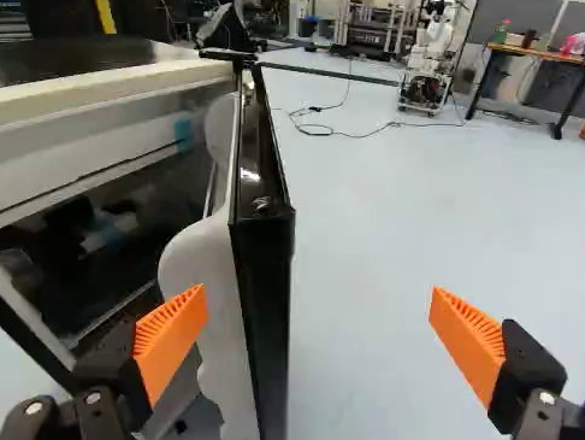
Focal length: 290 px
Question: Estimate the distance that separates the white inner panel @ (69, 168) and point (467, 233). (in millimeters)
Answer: 1616 millimetres.

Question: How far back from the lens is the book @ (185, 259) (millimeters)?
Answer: I don't see the book anywhere in the frame.

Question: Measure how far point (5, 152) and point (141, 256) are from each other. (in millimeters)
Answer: 424 millimetres.

